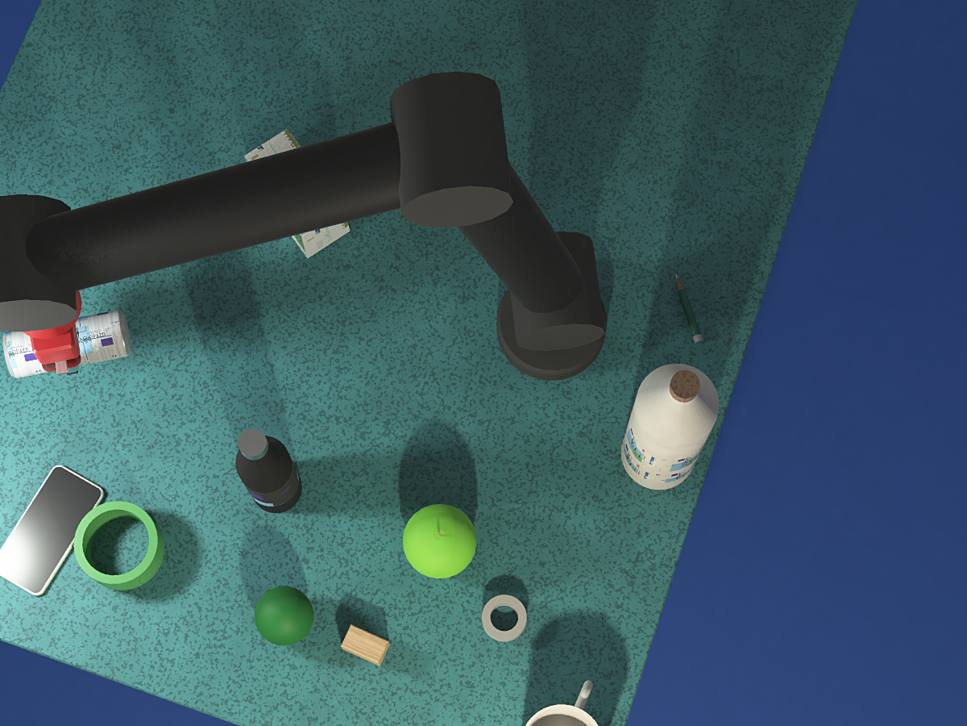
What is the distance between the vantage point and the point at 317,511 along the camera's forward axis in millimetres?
2162

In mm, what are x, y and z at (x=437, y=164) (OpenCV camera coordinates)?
(-39, -171, 1598)

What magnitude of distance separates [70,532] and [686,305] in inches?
30.47

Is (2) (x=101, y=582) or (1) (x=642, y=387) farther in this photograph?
(2) (x=101, y=582)

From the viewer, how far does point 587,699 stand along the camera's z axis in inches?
79.85

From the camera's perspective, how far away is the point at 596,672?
211.0 centimetres

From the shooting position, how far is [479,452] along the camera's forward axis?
218.0 centimetres

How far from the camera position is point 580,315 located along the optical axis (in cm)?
203.1

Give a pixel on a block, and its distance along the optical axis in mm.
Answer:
(365, 644), 2087 mm

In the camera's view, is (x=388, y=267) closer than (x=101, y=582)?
No

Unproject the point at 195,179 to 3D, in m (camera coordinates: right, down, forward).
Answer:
(-0.269, -0.171, 1.726)

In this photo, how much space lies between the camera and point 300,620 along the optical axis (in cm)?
207.0

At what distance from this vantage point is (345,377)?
2206 mm

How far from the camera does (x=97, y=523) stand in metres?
2.135

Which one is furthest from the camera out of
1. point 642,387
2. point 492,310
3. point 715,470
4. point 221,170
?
point 715,470

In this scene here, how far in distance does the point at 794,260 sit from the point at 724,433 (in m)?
0.333

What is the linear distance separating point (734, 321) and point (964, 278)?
1098 mm

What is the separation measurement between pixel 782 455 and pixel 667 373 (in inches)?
47.87
